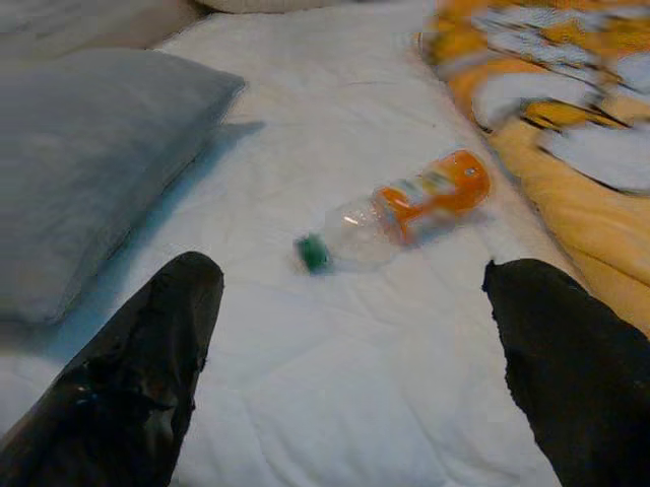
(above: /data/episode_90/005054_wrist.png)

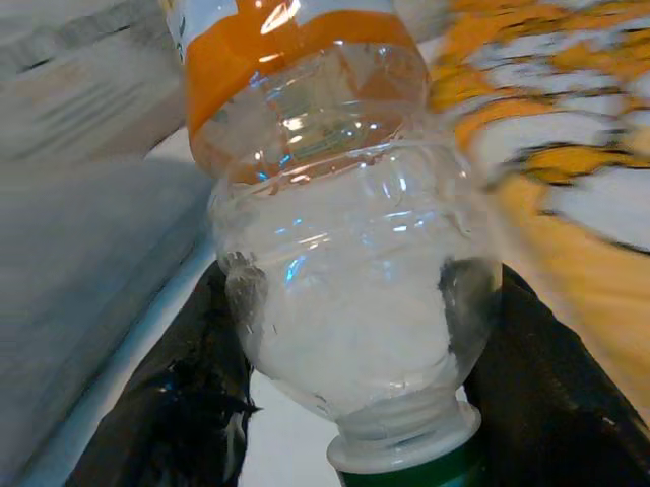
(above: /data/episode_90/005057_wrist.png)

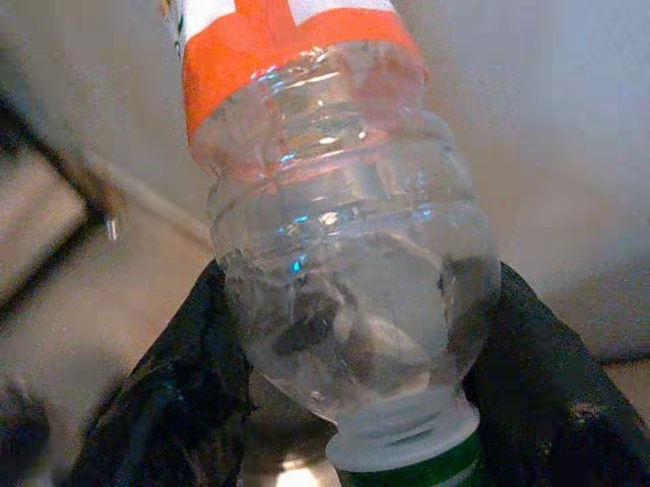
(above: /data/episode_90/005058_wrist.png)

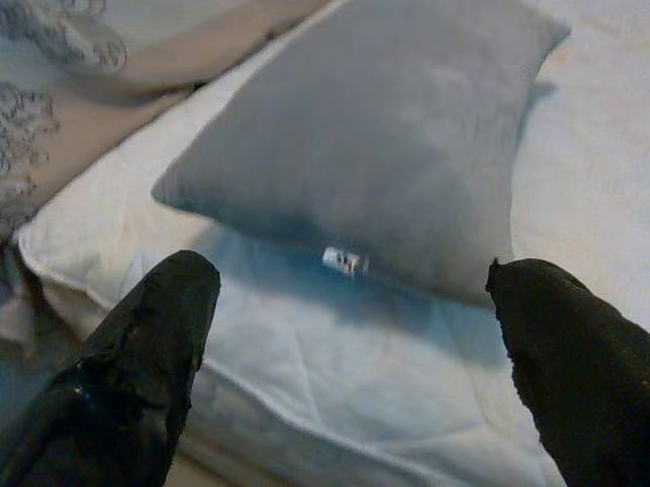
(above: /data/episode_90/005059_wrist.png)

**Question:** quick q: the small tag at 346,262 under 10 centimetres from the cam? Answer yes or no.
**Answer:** no

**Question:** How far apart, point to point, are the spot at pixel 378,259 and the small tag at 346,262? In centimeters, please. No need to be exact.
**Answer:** roughly 2 centimetres

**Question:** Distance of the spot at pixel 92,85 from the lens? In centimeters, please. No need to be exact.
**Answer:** roughly 50 centimetres

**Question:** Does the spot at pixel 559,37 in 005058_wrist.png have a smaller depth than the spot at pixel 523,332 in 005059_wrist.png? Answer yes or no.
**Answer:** no

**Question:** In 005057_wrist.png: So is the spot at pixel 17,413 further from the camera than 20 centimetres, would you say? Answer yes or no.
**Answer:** yes

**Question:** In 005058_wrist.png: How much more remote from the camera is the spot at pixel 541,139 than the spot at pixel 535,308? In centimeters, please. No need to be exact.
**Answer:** roughly 13 centimetres

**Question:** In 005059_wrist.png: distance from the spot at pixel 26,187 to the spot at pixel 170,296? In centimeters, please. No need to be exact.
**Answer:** roughly 47 centimetres

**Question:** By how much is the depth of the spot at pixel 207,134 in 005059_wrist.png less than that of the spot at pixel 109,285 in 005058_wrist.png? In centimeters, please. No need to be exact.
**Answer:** 57 centimetres

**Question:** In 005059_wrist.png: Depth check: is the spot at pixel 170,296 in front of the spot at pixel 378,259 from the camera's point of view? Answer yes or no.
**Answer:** yes

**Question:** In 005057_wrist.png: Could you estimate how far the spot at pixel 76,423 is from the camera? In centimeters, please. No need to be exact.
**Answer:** roughly 35 centimetres

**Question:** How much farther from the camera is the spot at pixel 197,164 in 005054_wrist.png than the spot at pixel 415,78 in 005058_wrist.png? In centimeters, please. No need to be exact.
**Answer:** 45 centimetres

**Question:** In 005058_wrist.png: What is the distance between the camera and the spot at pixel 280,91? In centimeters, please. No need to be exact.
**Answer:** roughly 7 centimetres

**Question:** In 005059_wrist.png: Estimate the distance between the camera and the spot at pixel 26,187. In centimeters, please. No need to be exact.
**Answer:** roughly 44 centimetres

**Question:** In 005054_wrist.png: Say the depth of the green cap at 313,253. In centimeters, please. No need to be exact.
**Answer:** roughly 35 centimetres

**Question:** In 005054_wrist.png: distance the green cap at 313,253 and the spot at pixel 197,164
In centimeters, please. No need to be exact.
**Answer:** roughly 26 centimetres

